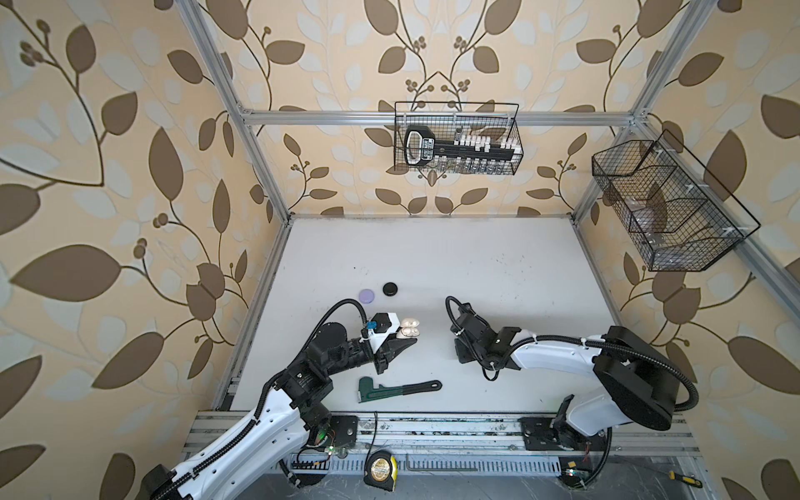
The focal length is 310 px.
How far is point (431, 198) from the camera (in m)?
1.20
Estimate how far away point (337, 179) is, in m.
1.12
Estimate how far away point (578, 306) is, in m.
0.97
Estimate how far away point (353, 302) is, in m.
0.63
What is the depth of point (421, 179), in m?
1.13
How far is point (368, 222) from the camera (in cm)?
121.9
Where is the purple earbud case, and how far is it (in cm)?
(366, 296), 99.1 cm
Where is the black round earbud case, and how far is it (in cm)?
(389, 289), 100.3 cm
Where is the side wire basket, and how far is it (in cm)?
(661, 196), 81.2 cm
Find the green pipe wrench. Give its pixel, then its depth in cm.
(366, 391), 80.1 cm
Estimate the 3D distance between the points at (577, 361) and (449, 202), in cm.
81.7
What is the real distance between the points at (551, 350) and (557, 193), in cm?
81.1
